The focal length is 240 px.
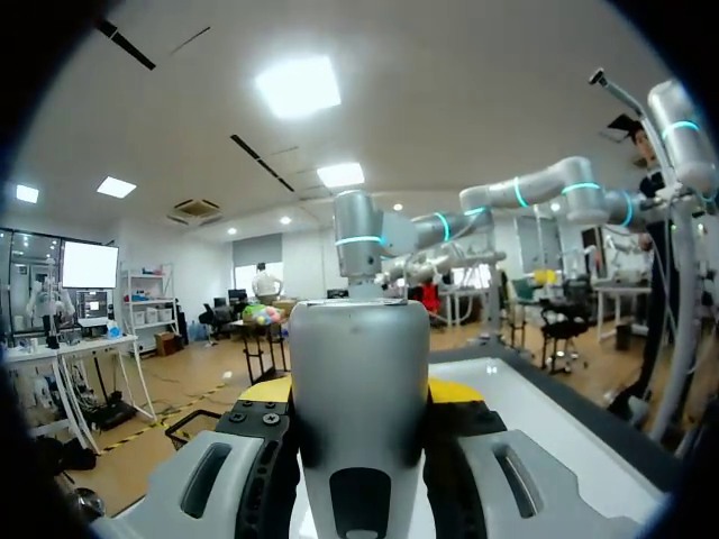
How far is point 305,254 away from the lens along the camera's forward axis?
497.8 cm

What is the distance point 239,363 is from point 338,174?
308.3cm

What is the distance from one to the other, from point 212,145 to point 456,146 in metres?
2.871

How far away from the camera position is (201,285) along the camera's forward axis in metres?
4.489

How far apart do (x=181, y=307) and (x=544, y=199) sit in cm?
561.9

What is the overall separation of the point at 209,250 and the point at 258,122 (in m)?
4.098

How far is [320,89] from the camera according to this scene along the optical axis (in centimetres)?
142.6

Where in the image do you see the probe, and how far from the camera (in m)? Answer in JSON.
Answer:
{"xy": [360, 382], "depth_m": 0.068}

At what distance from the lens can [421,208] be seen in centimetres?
464.1

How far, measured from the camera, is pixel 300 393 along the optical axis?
74mm

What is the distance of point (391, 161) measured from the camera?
2.926 meters

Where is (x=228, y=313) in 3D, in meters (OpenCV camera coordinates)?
(-2.944, 0.779, 4.500)

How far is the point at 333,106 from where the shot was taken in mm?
1752

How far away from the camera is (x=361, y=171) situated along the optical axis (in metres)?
3.126

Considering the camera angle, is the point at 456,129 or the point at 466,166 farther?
the point at 466,166

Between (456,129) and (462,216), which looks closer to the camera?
(462,216)

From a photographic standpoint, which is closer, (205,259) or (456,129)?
(456,129)

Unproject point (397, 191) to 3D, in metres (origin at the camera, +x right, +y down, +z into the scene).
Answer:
(0.548, -1.482, 3.877)
